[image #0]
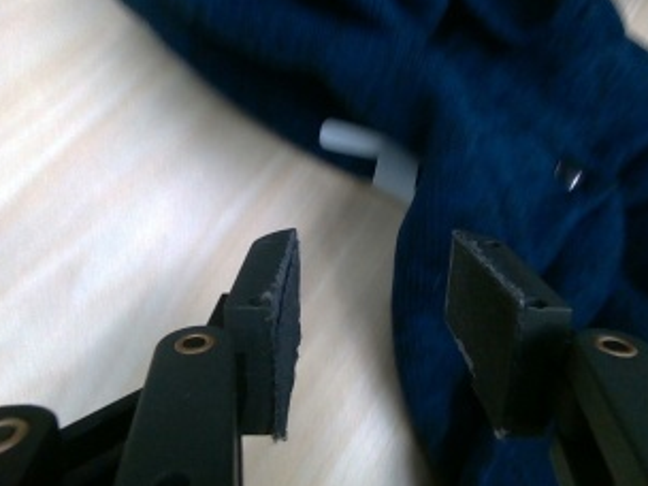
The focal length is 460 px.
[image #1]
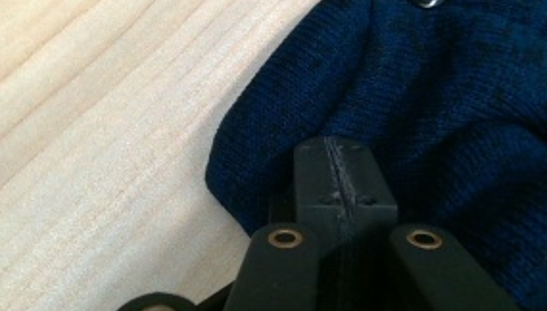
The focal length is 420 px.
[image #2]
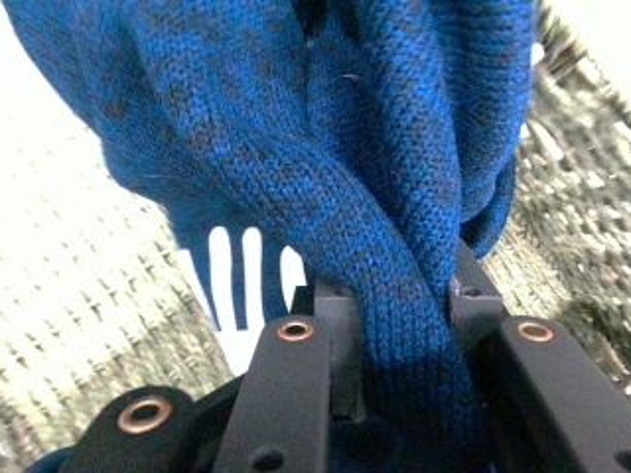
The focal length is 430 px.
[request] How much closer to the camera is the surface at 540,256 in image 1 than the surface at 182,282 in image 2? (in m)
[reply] 0.142 meters
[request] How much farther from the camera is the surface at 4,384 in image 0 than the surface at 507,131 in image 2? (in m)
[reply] 0.067 meters
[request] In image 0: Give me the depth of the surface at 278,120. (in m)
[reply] About 0.184 meters
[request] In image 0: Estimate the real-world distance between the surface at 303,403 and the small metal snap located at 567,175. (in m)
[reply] About 0.132 meters
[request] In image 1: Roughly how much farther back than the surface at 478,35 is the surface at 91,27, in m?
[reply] About 0.025 meters
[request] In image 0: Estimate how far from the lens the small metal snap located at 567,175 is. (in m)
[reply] About 0.177 meters
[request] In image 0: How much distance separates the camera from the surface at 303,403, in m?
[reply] About 0.161 meters
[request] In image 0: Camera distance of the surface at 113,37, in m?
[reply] About 0.187 meters
